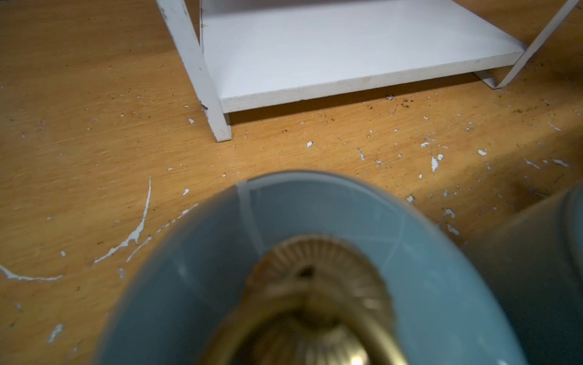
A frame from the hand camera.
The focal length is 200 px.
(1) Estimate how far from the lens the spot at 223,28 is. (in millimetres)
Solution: Roughly 190 millimetres from the viewpoint.
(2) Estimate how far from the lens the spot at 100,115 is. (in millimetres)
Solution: Roughly 181 millimetres from the viewpoint.
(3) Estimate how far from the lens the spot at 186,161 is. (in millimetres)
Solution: Roughly 157 millimetres from the viewpoint.
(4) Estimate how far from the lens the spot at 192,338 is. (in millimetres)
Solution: Roughly 33 millimetres from the viewpoint.
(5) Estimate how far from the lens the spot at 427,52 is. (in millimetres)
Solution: Roughly 177 millimetres from the viewpoint.
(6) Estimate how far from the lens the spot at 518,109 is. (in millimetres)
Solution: Roughly 200 millimetres from the viewpoint.
